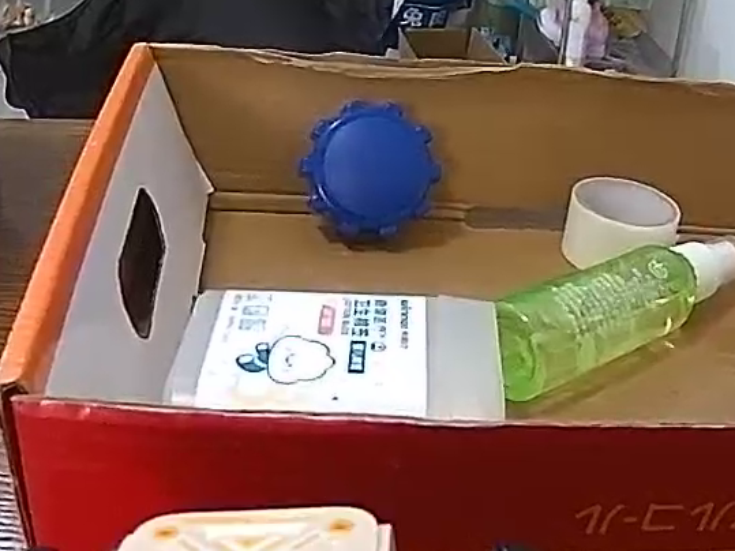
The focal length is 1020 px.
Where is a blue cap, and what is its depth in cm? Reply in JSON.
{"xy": [372, 171], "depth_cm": 37.5}
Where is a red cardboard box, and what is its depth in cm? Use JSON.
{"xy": [653, 486], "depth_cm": 20.2}
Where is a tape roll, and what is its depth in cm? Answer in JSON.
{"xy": [615, 214], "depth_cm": 40.2}
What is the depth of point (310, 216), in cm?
41.3
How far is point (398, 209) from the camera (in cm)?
37.9
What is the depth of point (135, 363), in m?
0.27
